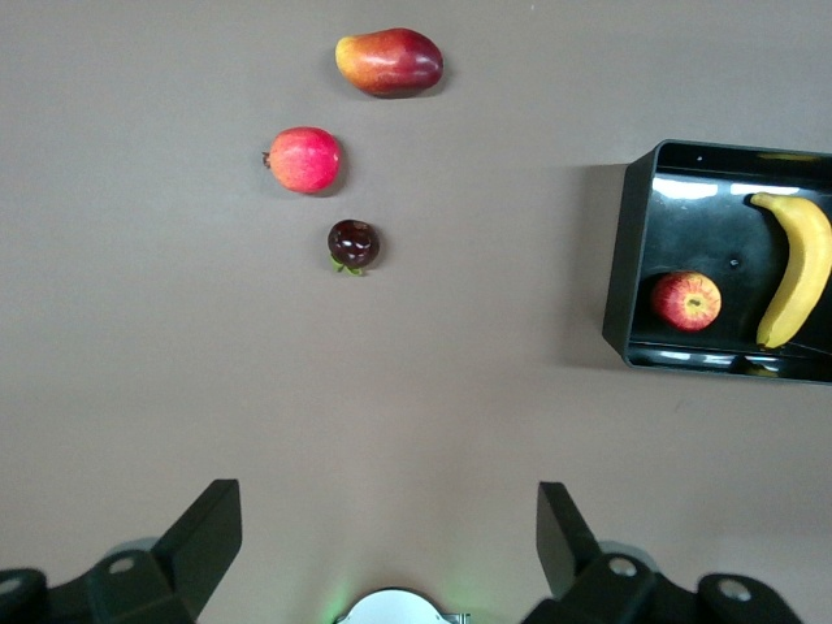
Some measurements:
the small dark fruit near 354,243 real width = 5.7 cm
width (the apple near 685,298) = 7.5 cm
